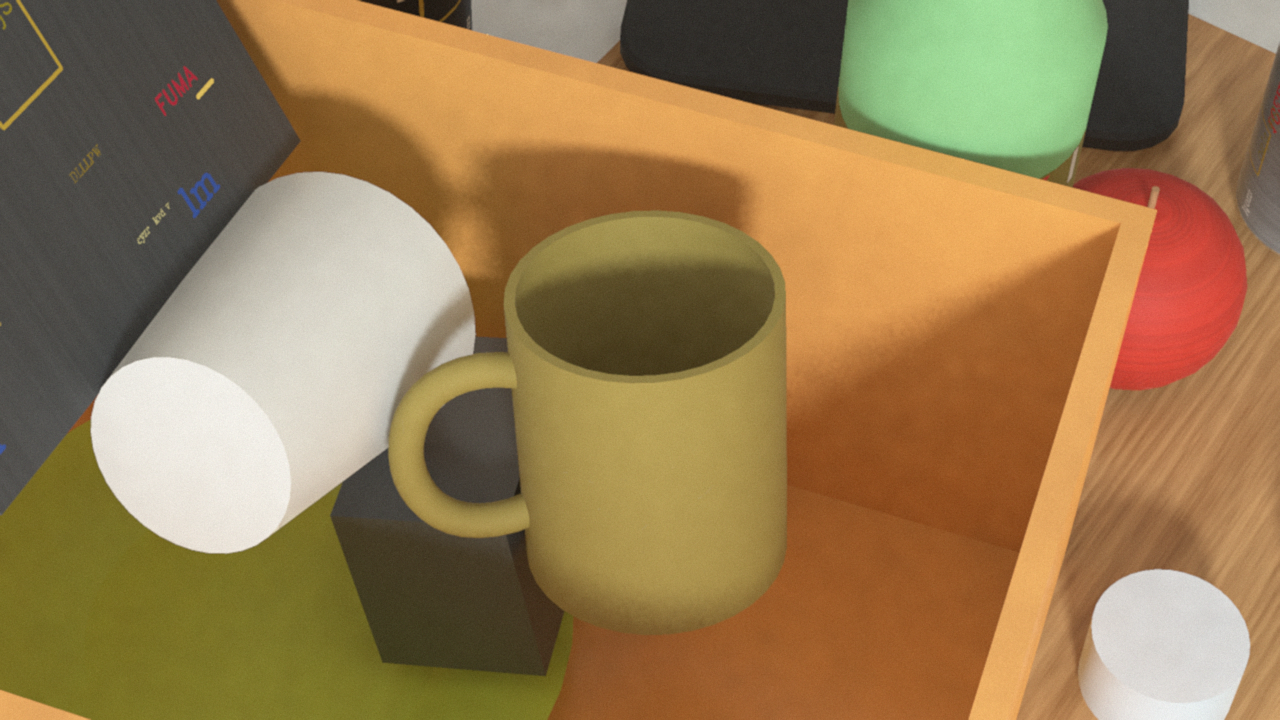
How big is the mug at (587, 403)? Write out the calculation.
True size ≈ 11.4 cm
Edge pixels: (587, 220), (587, 622)
Size in the image = 622 − 220 = 402 px
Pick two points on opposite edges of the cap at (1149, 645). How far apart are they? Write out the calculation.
True size ≈ 5.2 cm
Edge pixels: (1084, 645), (1249, 645)
Size in the image = 1249 − 1084 = 165 px
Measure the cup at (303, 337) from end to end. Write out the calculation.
True size ≈ 11.7 cm
Edge pixels: (139, 519), (416, 213)
Size in the image = √((416 − 139)² + (519 − 213)²) = 413 px
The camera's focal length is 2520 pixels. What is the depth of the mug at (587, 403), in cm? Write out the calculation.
Distance from the camera = focal length × true size / size in the image = 2520 × 11.4 / 402 = 71.5 cm
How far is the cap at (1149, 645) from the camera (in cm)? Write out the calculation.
Distance from the camera = focal length × true size / size in the image = 2520 × 5.2 / 165 = 79.4 cm
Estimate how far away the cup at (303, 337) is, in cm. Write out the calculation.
Distance from the camera = focal length × true size / size in the image = 2520 × 11.7 / 413 = 71.4 cm
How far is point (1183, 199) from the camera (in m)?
0.853
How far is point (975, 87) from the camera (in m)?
0.714
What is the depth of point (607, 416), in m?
0.667
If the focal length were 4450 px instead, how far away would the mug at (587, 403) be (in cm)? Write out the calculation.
Distance from the camera = focal length × true size / size in the image = 4450 × 11.4 / 402 = 126.2 cm
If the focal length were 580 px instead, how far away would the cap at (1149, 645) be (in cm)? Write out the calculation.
Distance from the camera = focal length × true size / size in the image = 580 × 5.2 / 165 = 18.3 cm
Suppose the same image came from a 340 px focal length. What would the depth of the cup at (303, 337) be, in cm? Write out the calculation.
Distance from the camera = focal length × true size / size in the image = 340 × 11.7 / 413 = 9.6 cm
